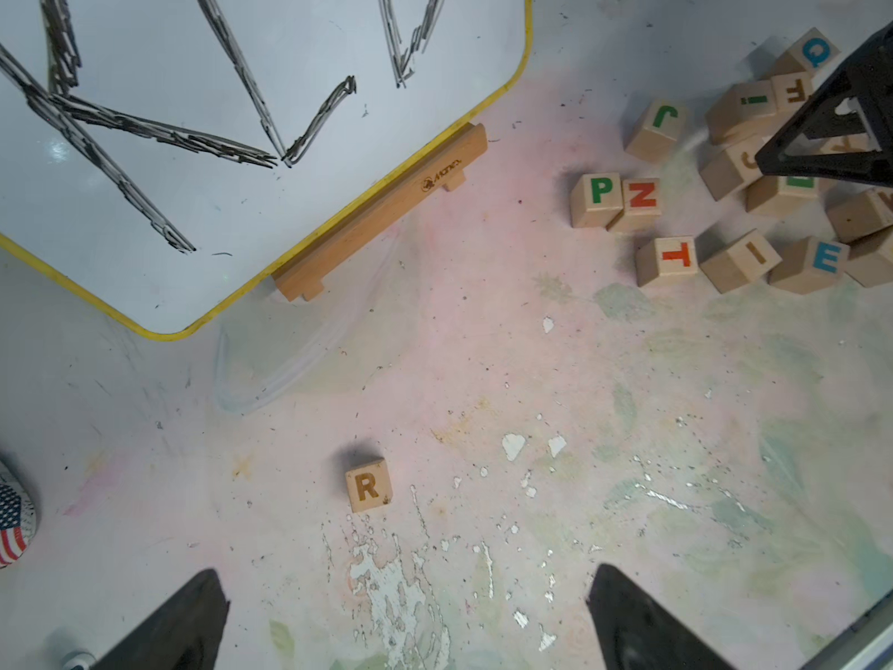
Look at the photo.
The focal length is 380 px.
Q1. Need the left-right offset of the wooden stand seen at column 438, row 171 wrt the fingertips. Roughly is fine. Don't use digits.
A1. Right by one inch

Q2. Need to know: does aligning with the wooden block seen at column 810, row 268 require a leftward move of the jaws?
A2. No

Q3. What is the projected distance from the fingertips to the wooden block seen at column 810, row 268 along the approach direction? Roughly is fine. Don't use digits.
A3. Nine inches

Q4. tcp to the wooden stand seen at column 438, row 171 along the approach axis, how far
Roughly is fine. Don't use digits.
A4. Ten inches

